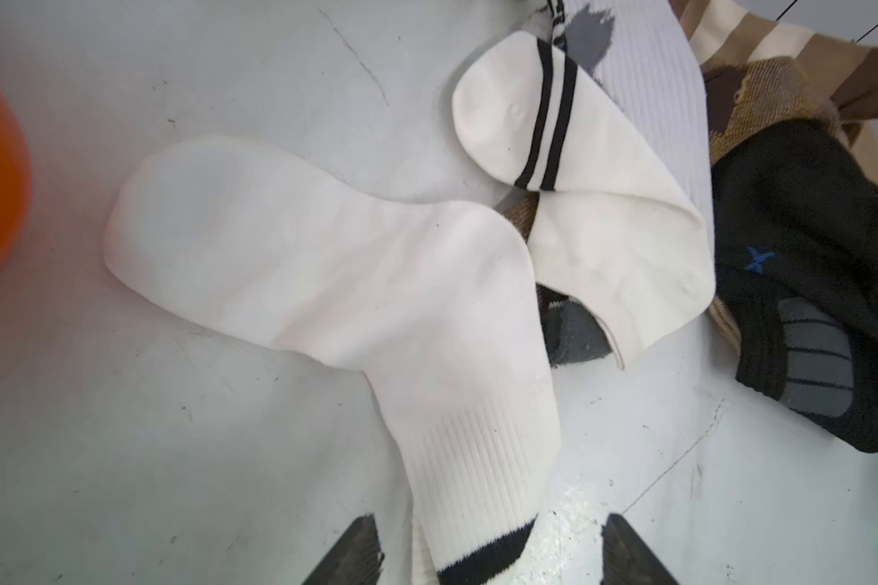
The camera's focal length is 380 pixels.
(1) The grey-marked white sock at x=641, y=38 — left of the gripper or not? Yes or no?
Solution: no
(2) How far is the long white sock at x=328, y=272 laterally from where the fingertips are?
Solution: left: 0.063 m
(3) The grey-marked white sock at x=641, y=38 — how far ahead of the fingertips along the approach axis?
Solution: 0.174 m
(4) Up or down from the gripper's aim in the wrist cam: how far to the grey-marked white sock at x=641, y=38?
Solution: up: 0.121 m
